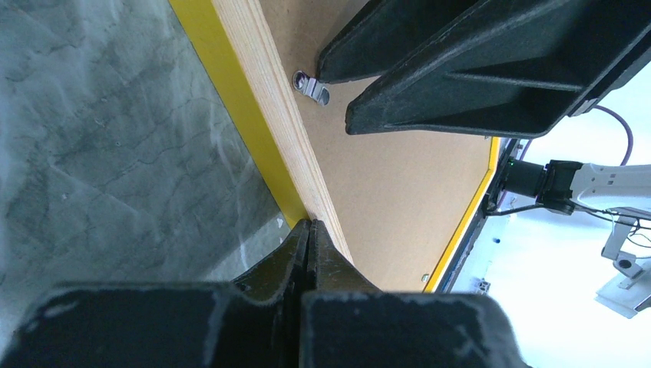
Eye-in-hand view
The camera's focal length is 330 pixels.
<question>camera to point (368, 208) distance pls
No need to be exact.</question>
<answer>~9 in</answer>
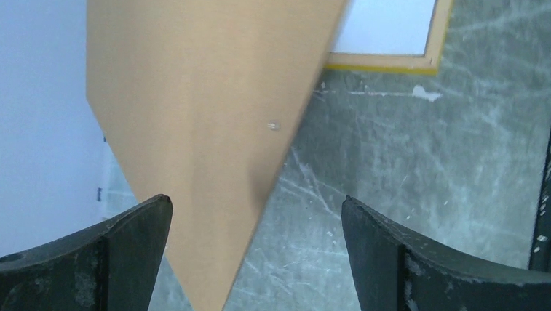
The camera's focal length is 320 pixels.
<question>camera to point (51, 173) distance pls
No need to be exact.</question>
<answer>~22 in</answer>
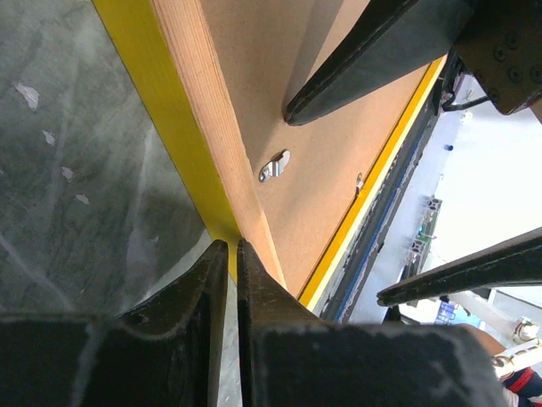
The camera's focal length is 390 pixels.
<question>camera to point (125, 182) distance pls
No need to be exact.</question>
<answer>~4 in</answer>
